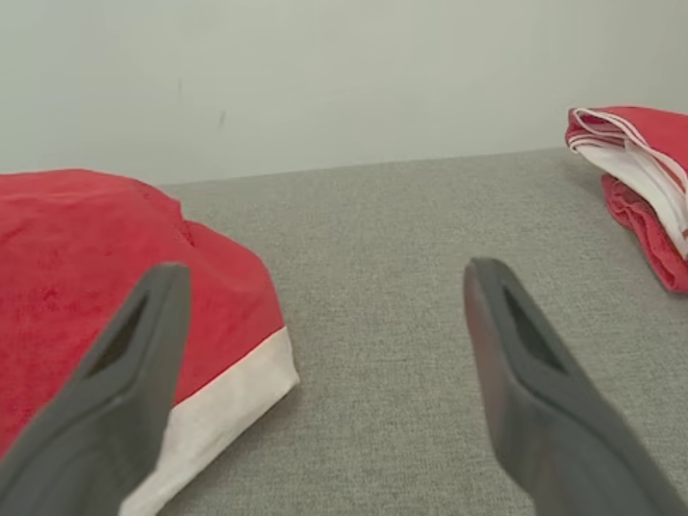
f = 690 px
<question>Which of these is closer to the viewer: the surface at (283, 414) or the surface at (429, 58)?</question>
<answer>The closer one is the surface at (283, 414).</answer>
<question>Based on this photo, what's the distance between the surface at (470, 75) and the surface at (429, 58)?</question>
<answer>It comes to 4.1 cm.</answer>
<question>Farther one, the surface at (118, 30) or the surface at (268, 184)?</question>
<answer>The surface at (118, 30), I'd say.</answer>
<question>In this image, is the surface at (276, 52) over 90 cm away from the camera?</question>
<answer>No.</answer>
<question>From the camera, how far is the surface at (470, 75)?</question>
<answer>63.5 cm.</answer>
<question>Please report the distance between the lens and the surface at (676, 33).</question>
<answer>I'd say 61.2 cm.</answer>
